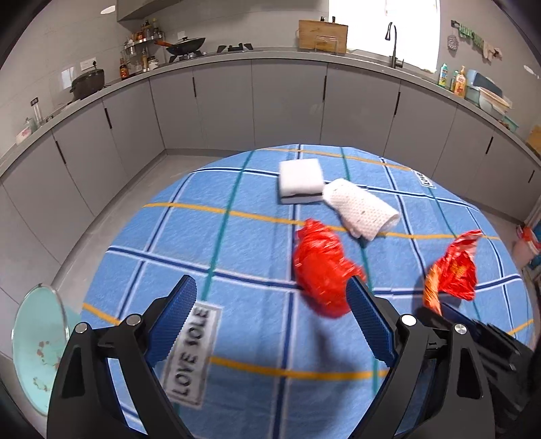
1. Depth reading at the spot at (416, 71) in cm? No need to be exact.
101
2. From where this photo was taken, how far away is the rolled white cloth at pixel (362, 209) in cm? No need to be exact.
22
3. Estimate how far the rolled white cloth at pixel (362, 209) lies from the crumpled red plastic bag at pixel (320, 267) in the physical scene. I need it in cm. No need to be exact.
10
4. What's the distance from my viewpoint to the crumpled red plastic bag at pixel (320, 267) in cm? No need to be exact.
16
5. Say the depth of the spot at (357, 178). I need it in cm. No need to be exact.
29
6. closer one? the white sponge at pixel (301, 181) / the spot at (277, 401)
spot at (277, 401)
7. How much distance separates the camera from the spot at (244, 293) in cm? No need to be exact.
18
